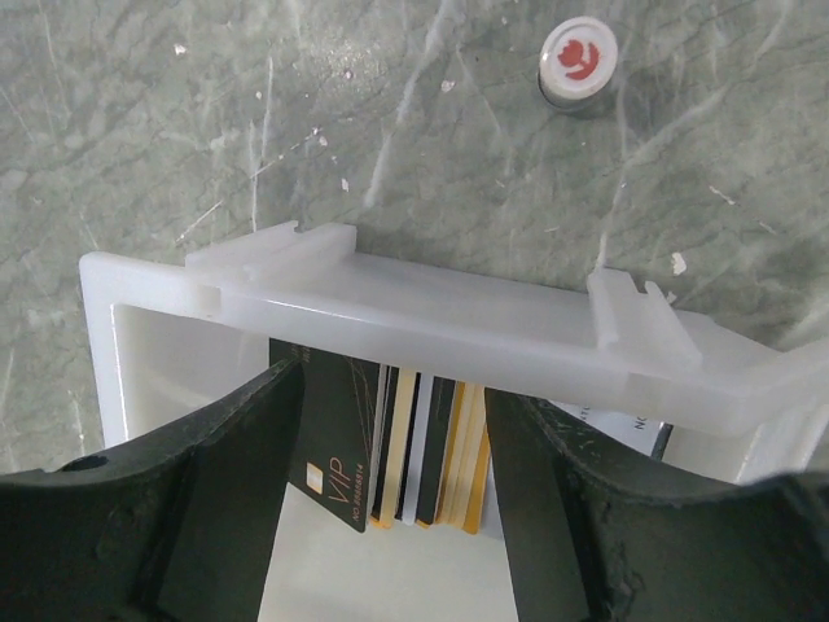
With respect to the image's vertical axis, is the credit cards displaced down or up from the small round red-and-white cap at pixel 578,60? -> Down
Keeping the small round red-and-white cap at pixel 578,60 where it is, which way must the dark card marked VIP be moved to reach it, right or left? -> Right
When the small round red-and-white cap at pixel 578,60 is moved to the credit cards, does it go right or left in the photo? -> Left
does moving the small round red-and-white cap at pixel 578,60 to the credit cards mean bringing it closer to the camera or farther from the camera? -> Farther
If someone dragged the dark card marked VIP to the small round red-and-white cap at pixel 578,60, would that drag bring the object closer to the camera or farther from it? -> Closer
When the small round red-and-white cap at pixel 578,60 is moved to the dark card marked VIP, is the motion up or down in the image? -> Down
